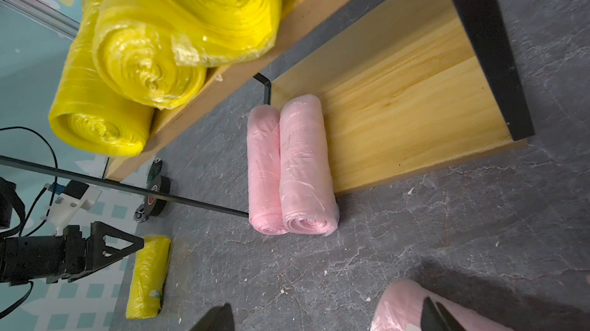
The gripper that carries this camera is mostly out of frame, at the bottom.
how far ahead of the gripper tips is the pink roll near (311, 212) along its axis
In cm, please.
13.6
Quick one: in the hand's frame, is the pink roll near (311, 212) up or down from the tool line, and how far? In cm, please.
down: 4.7
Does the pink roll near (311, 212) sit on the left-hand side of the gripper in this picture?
Yes
